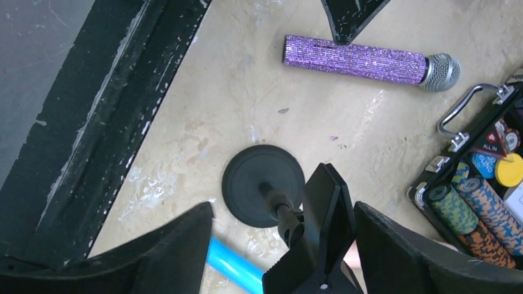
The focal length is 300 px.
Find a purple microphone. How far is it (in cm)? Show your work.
Pixel: (383, 64)
Opposite edges: (284, 53), (459, 75)
Size in pixels = √((459 - 284)² + (75 - 53)²) = 176 px
Real size ≈ 23.1 cm
Distance from the camera = focal length × real size / size in pixels = 300 × 23.1 / 176 = 39.4 cm
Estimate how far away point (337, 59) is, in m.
0.371
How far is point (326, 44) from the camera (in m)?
0.369
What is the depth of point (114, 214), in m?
0.376
